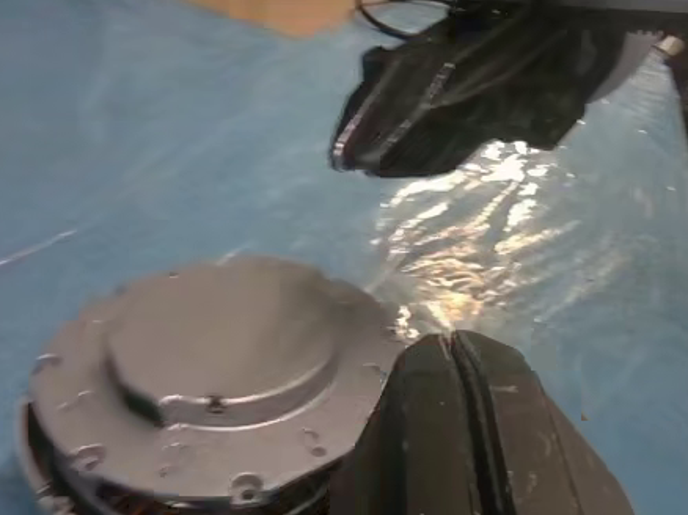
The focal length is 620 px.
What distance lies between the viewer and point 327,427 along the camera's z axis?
0.147 meters

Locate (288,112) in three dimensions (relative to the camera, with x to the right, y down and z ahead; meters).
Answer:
(-0.035, -0.093, 0.408)

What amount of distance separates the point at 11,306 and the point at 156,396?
112mm

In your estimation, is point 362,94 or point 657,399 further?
point 657,399

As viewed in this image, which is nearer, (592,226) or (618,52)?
(618,52)

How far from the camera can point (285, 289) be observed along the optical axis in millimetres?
181

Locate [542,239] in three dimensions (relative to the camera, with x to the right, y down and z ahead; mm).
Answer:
(114, -10, 348)

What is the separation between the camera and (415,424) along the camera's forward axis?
0.070 m

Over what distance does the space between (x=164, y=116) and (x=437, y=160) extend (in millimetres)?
253

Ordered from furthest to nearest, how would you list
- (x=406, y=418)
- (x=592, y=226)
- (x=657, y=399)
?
(x=592, y=226)
(x=657, y=399)
(x=406, y=418)

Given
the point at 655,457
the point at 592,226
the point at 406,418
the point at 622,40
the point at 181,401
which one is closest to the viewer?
the point at 406,418

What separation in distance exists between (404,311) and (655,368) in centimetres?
12.1

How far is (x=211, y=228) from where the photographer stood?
289mm

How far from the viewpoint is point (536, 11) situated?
0.168 m

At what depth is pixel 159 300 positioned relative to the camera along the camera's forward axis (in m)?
0.174

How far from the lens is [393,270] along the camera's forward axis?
0.955ft

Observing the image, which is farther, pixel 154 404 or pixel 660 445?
pixel 660 445

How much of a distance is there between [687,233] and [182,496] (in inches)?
15.20

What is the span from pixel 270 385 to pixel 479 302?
16.0 centimetres

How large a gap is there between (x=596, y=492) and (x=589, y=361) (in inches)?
8.79

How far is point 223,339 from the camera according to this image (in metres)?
0.160

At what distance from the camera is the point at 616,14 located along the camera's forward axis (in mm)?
157

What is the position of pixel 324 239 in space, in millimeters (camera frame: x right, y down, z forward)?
(-9, -8, 301)
